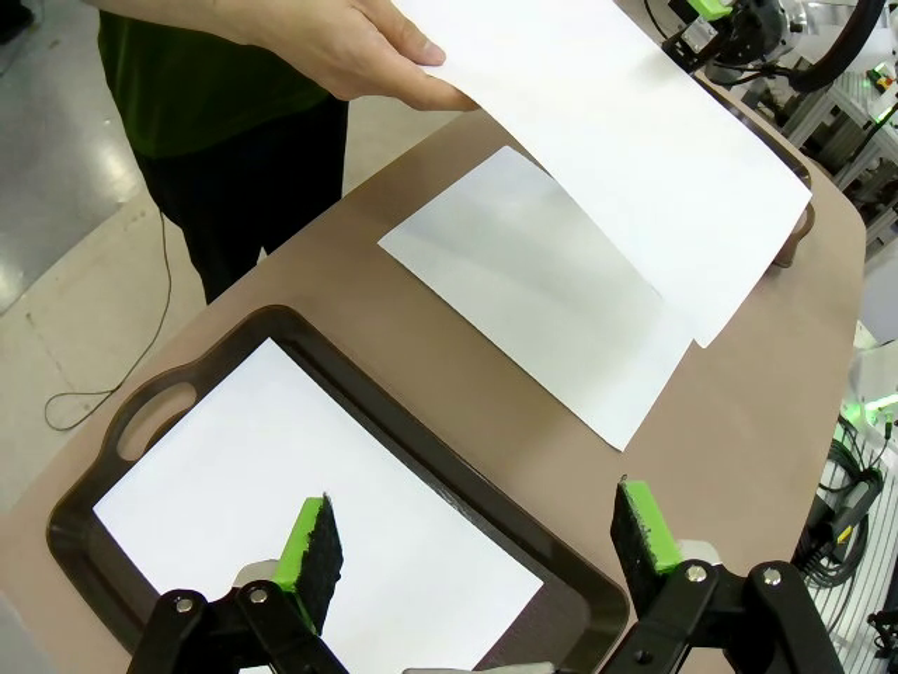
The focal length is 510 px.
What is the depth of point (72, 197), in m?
1.374
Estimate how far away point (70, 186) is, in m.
1.388
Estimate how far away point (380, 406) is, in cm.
39.5
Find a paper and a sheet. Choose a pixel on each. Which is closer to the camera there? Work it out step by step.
Paper: at (431, 593), depth ≈ 34.8 cm
Sheet: at (503, 245), depth ≈ 49.5 cm
Depths: 34.8 < 49.5
Closer: paper
